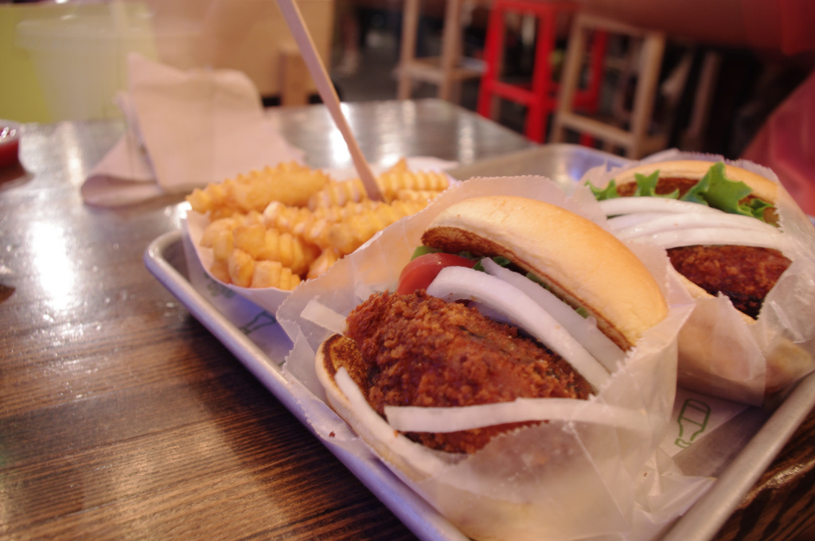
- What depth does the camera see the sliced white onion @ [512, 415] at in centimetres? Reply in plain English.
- Around 19.4 cm.
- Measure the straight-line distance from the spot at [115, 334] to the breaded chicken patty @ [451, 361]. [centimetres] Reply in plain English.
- Close to 17.3 cm.
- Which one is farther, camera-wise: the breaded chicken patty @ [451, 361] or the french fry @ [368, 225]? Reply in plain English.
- The more distant is the french fry.
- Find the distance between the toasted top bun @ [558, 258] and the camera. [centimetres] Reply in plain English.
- 23.1 cm, roughly.
